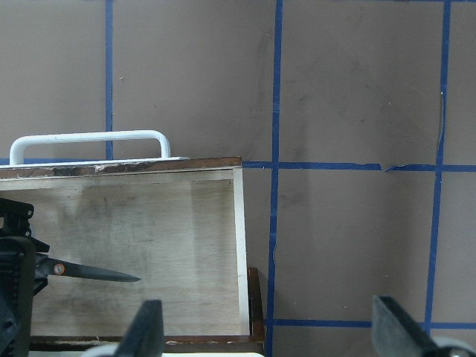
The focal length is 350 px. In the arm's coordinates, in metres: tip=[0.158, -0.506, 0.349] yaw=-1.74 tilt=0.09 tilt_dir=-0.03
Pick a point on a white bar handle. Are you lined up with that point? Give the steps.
White bar handle: at (22, 143)
Going straight down, the gripper lands at: (252, 214)
Offset right in the image ≈ -0.239 m
Offset up in the image ≈ 0.098 m
Image right, in the arm's axes = (cos(yaw), sin(yaw)) = (cos(-1.74), sin(-1.74)) = (-0.168, -0.986)
Image up, in the arm's axes = (-sin(yaw), cos(yaw)) = (0.986, -0.168)
Move = offset right × image right + offset up × image up = -0.239 × (-0.168, -0.986) + 0.098 × (0.986, -0.168) = (0.137, 0.219) m
New position = tip + move = (0.158, -0.506) + (0.137, 0.219) = (0.295, -0.287) m
Length of the move = √(0.137² + 0.219²) = 0.258 m
Lined up (within 0.02 m)? 0.258 ≥ 0.02, so no
